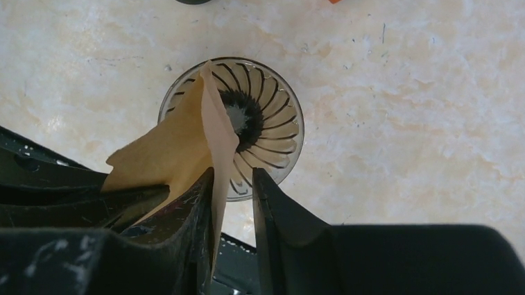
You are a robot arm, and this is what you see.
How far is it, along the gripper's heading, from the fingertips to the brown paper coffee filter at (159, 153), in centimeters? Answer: approximately 0.7 centimeters
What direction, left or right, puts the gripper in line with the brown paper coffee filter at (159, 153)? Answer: left
